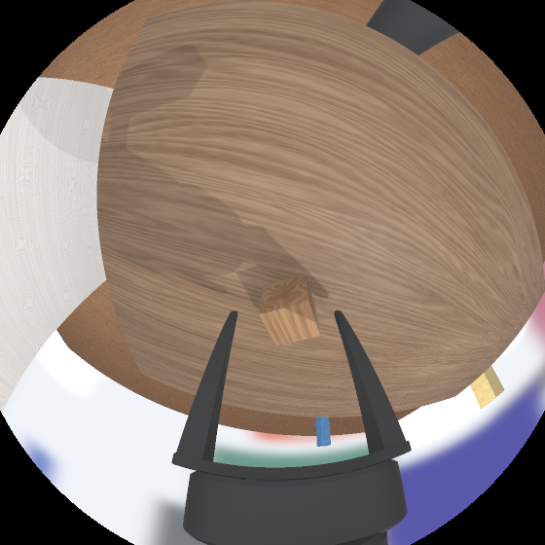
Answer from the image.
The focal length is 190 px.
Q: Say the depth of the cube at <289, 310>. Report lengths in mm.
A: The distance from the camera to the cube at <289, 310> is 122 millimeters.
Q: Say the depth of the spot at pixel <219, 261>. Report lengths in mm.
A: The distance from the camera to the spot at pixel <219, 261> is 146 millimeters.
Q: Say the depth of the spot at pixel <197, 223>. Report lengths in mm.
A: The distance from the camera to the spot at pixel <197, 223> is 131 millimeters.
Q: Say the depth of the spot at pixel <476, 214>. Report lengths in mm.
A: The distance from the camera to the spot at pixel <476, 214> is 102 millimeters.
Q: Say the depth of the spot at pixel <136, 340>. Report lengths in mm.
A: The distance from the camera to the spot at pixel <136, 340> is 222 millimeters.
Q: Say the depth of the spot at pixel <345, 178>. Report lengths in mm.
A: The distance from the camera to the spot at pixel <345, 178> is 109 millimeters.
